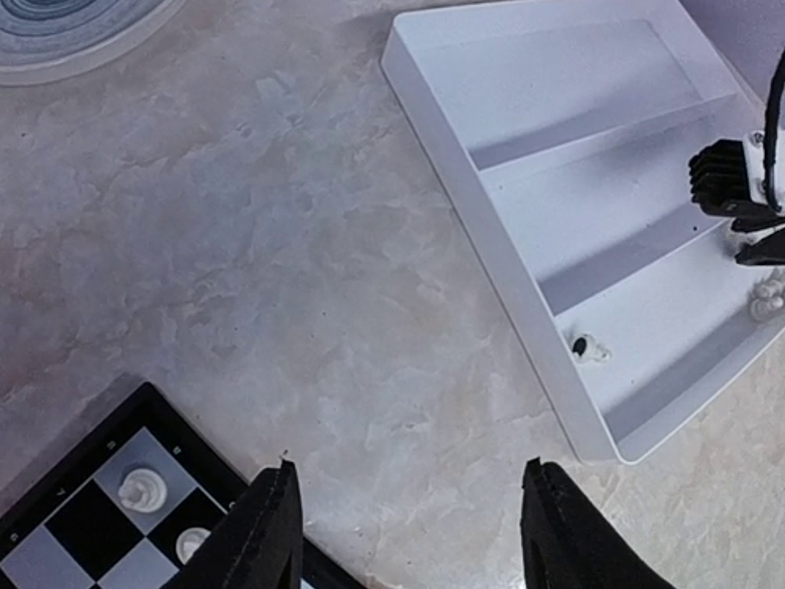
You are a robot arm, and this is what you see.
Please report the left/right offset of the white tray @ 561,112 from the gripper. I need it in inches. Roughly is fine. 4in right
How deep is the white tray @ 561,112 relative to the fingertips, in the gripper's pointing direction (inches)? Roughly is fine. 11in
